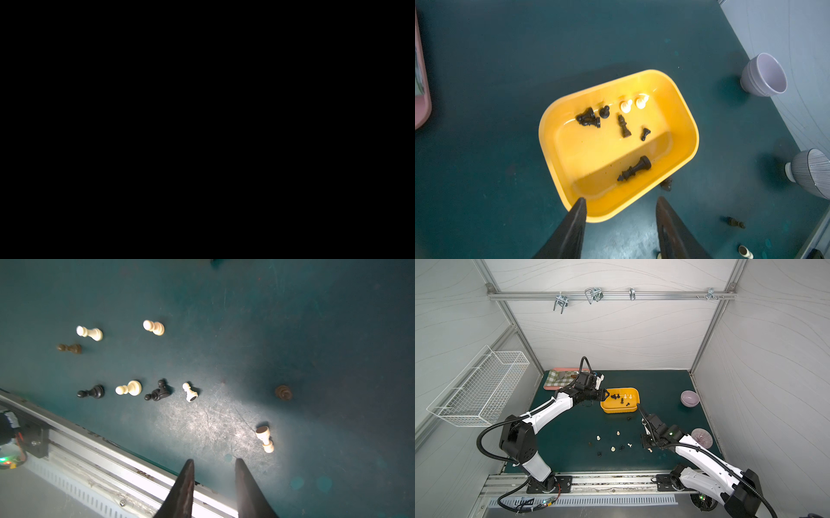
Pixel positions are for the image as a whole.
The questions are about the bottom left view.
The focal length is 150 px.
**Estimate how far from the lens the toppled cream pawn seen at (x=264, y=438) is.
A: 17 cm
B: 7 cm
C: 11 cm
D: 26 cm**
A

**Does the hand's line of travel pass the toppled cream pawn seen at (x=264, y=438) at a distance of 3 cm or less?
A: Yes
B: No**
B

